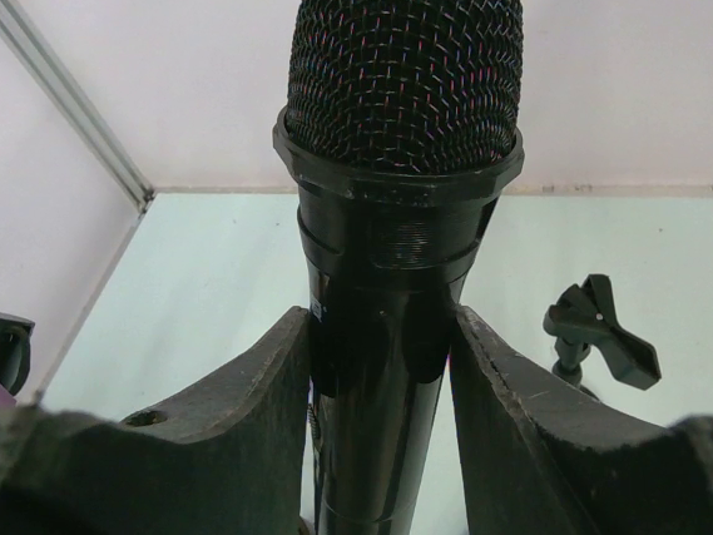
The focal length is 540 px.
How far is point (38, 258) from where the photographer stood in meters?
0.780

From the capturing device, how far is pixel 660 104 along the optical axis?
1.999ft

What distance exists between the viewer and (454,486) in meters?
0.534

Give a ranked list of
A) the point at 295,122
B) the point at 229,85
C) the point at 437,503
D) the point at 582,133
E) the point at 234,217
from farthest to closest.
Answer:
the point at 234,217, the point at 229,85, the point at 582,133, the point at 437,503, the point at 295,122

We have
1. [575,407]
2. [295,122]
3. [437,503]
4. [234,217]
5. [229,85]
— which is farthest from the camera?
[234,217]

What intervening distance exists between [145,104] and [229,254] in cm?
24.7

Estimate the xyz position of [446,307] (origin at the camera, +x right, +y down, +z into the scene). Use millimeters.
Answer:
(21, 9, 123)

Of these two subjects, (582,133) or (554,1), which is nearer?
(554,1)

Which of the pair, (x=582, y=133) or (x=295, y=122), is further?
(x=582, y=133)

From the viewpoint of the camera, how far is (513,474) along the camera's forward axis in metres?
0.069

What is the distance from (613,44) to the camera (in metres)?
0.565

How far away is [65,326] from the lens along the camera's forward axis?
833 millimetres

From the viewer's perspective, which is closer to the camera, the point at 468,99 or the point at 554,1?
the point at 468,99

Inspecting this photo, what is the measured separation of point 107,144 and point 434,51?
87.9cm

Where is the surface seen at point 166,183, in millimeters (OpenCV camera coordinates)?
(-320, -142, 922)

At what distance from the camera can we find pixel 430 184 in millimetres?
95

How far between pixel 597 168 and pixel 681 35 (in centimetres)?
19.7

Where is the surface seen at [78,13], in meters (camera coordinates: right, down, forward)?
(-0.348, -0.319, 0.683)

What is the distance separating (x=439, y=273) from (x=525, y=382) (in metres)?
0.031

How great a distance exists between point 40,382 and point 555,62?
2.633 ft

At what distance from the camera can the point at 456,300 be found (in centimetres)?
12.7

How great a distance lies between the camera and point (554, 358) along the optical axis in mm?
590

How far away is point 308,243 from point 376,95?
3.8 centimetres
